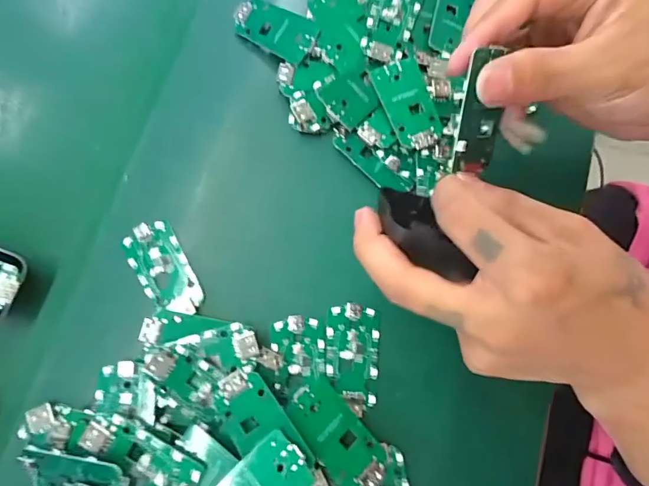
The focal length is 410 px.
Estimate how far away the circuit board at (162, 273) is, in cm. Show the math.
Edges: (141, 223), (187, 314)
Physical size ≈ 6.3 cm
Apparent size = √((187 − 141)² + (314 − 223)²) = 102 px
Distance = focal length × physical size / apparent size = 410 × 6.3 / 102 = 25.3 cm
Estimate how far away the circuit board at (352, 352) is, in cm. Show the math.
Edges: (358, 303), (358, 415)
Physical size ≈ 6.7 cm
Apparent size = 415 − 303 = 112 px
Distance = focal length × physical size / apparent size = 410 × 6.7 / 112 = 24.5 cm
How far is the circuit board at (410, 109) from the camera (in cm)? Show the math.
Edges: (390, 62), (426, 148)
Physical size ≈ 6.1 cm
Apparent size = √((426 − 390)² + (148 − 62)²) = 93 px
Distance = focal length × physical size / apparent size = 410 × 6.1 / 93 = 26.9 cm
